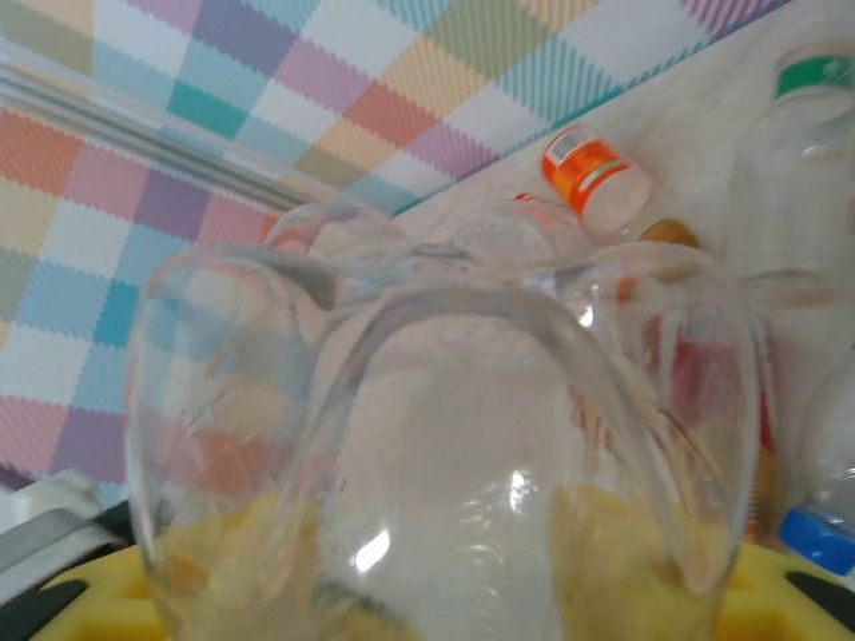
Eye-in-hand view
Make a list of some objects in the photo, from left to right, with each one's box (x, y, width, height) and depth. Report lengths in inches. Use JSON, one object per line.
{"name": "orange labeled bottle", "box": [541, 124, 158, 123], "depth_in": 15.5}
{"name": "clear plastic bottle", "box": [724, 0, 131, 515], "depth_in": 11.1}
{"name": "clear bottle green label", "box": [778, 56, 77, 41], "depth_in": 11.5}
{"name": "bottle with blue cap", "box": [779, 346, 76, 243], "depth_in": 9.2}

